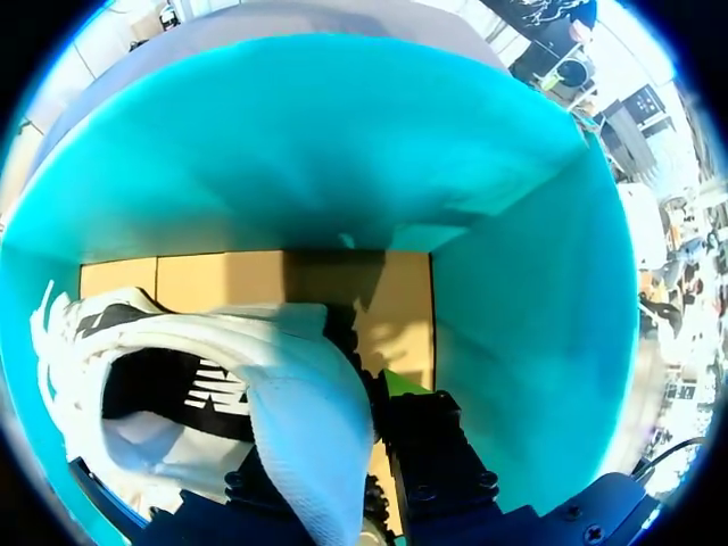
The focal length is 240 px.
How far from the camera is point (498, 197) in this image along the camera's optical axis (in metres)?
0.080

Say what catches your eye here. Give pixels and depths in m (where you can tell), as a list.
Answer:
- box wall (341, 149): 0.058 m
- white shoe (228, 377)

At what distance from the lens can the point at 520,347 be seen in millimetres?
79

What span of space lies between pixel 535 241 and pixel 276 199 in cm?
9.8

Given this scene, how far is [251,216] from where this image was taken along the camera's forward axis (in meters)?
0.097

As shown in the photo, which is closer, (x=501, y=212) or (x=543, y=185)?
(x=543, y=185)

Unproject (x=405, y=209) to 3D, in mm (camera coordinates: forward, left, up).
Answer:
(99, -18, 29)

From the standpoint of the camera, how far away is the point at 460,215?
3.99 inches

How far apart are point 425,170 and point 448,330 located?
0.106 meters

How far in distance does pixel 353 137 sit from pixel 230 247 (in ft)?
0.392

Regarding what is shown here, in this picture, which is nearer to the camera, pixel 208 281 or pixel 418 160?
pixel 418 160

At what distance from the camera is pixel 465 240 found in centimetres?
12.0

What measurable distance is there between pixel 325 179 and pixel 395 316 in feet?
0.358

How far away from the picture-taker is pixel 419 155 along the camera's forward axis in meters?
0.060

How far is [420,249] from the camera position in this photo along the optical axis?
0.524ft

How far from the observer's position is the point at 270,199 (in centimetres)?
8.4

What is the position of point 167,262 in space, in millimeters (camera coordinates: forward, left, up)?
(141, 150, 13)

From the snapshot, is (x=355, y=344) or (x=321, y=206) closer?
(x=321, y=206)
